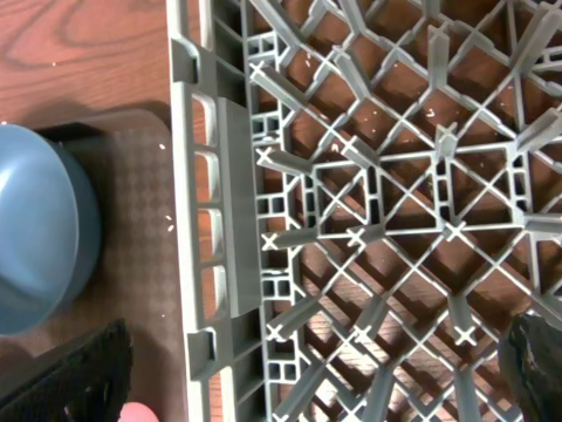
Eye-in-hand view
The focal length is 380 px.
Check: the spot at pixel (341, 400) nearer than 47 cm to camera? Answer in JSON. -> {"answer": true}
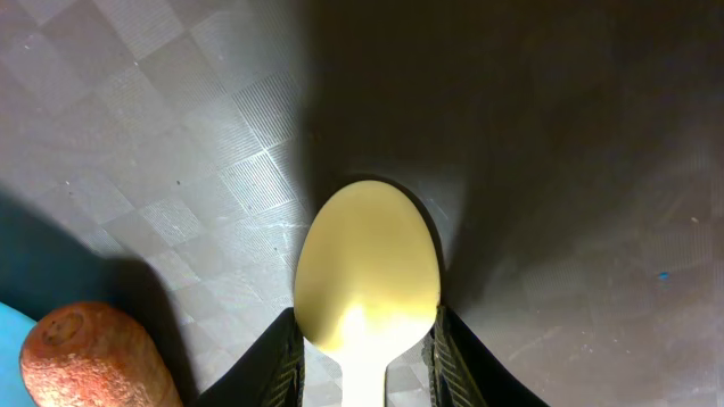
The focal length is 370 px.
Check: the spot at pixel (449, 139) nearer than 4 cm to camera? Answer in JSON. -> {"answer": false}
